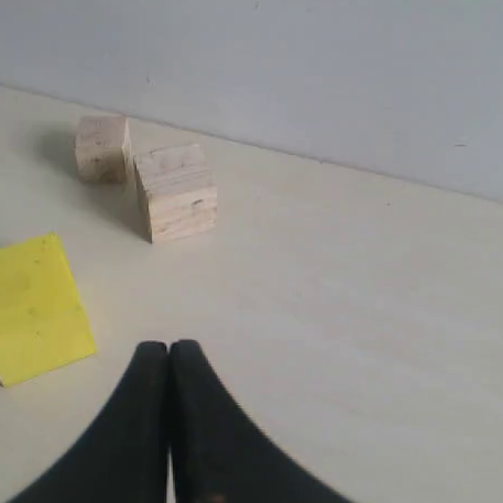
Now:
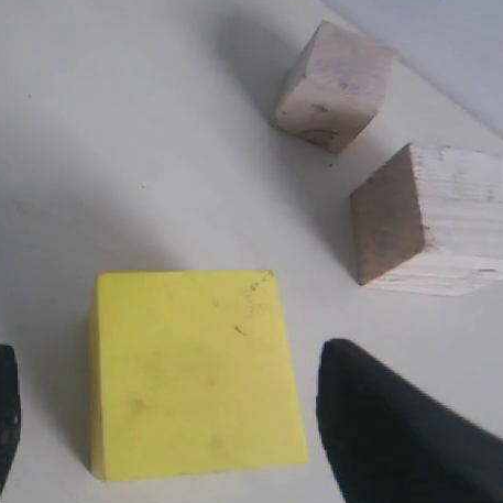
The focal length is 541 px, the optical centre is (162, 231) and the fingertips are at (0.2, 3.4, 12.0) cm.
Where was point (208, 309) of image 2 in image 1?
[20, 258]
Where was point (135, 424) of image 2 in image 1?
out of view
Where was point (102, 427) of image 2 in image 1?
out of view
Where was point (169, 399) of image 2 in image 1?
[5, 301]
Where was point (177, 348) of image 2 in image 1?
[6, 279]
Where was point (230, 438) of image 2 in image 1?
[39, 306]
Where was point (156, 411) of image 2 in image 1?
out of view
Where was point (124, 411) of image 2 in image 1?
out of view
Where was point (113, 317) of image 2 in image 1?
out of view
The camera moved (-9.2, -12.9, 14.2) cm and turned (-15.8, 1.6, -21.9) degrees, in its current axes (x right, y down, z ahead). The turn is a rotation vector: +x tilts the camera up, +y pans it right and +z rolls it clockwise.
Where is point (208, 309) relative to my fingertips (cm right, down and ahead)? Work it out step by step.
In image 1: (20, 258)
Lens distortion: small
With the camera's turn undone = (20, 258) rotated by (15.8, -1.6, 21.9) degrees = (28, 48)
Parallax in y = 48 − 309 = -261 px
Pixels from centre = 48 − 231 = -183 px
Depth = (focal length × move down − pixels from centre × move ahead) ÷ parallax = (541 × (-12.9) − (-183) × 14.2) ÷ (-261) = (-6978.9 − (-2598.6)) ÷ (-261) = -4380.3 ÷ (-261) = 16.8 cm
Right of the camera = (x − centre x) × depth ÷ focal length = (208 − 162) × 16.8 ÷ 541 = 1.4 cm
Down from the camera = (y − centre y) × depth ÷ focal length = (309 − 231) × 16.8 ÷ 541 = 2.4 cm
Offset = (right, down, depth) − fingertips = (1.4, 2.4, 16.8) − (0.2, 3.4, 12.0) = (1.2, -1.0, 4.8) cm
Would closing now pinch that exact spot? no
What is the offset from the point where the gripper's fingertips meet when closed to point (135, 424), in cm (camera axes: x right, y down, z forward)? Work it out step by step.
In image 1: out of view, so can't triangulate
Estimated depth ≈ 15.3 cm
Right of the camera = (x − centre x) × depth ÷ focal length = (135 − 162) × 15.3 ÷ 541 = -0.8 cm
Down from the camera = (y − centre y) × depth ÷ focal length = (424 − 231) × 15.3 ÷ 541 = 5.5 cm
Offset = (right, down, depth) − fingertips = (-0.8, 5.5, 15.3) − (0.2, 3.4, 12.0) = (-1.0, 2.1, 3.3) cm
Would closing now pinch that exact spot? no
